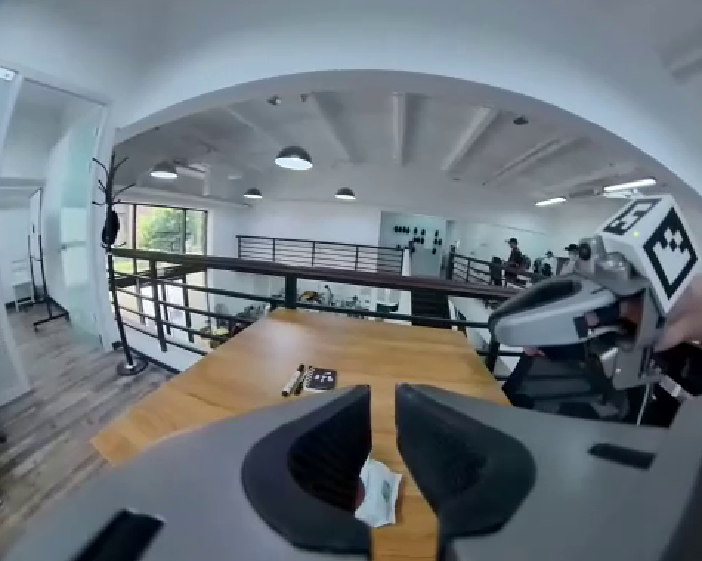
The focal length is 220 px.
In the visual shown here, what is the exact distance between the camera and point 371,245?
6818mm

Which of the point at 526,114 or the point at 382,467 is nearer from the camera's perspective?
the point at 382,467

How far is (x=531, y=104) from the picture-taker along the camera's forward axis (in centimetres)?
88.1

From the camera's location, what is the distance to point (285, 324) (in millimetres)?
1025

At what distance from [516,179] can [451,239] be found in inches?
104.24

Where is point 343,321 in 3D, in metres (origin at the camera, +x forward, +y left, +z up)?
(1.116, 0.040, -0.205)

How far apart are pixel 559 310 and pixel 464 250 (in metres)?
7.123

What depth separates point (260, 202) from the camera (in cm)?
714.8

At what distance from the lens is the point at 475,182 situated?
5666mm

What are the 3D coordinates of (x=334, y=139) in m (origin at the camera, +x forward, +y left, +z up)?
(4.720, 0.455, 3.276)

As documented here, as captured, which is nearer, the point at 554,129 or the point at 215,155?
the point at 554,129

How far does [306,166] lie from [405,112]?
2.300 meters

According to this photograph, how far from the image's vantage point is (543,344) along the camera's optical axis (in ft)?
0.445

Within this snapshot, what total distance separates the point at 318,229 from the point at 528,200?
6.833 metres

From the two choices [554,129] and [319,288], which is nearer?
[554,129]

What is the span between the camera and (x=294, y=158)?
110.83 inches

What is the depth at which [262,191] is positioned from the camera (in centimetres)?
684.9
